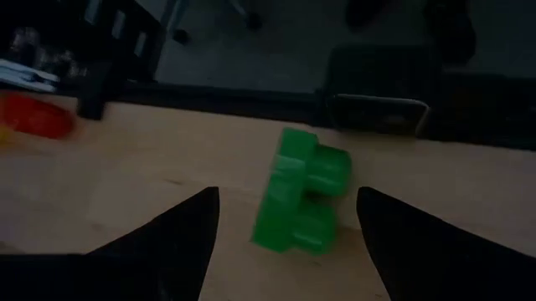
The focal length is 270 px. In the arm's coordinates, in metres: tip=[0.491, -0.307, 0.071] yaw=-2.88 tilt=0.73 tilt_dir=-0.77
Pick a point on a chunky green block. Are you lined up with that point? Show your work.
Chunky green block: pixel (296, 221)
Where the gripper would land if it went straight down: (320, 206)
Error right in the image ~ -0.011 m
Error up in the image ~ -0.009 m
Image right, in the arm's axes = (cos(yaw), sin(yaw)) = (cos(-2.88), sin(-2.88)) = (-0.966, -0.259)
Image up, in the arm's axes = (-sin(yaw), cos(yaw)) = (0.259, -0.966)
Move = error right * image right + error up * image up = -0.011 * (-0.966, -0.259) + (-0.009) * (0.259, -0.966) = (0.008, 0.012) m
Target = tip + move = (0.491, -0.307) + (0.008, 0.012) = (0.499, -0.295) m
Distance to move = sqrt(0.008**2 + 0.012**2) = 0.014 m
Lined up (within 0.02 m)? 0.014 < 0.02, so yes
